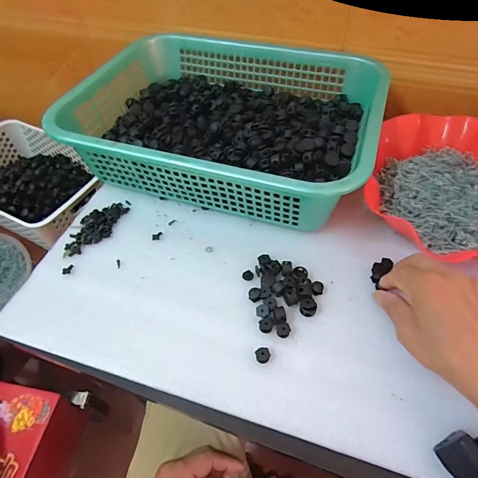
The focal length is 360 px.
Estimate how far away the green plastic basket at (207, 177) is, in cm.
49.0
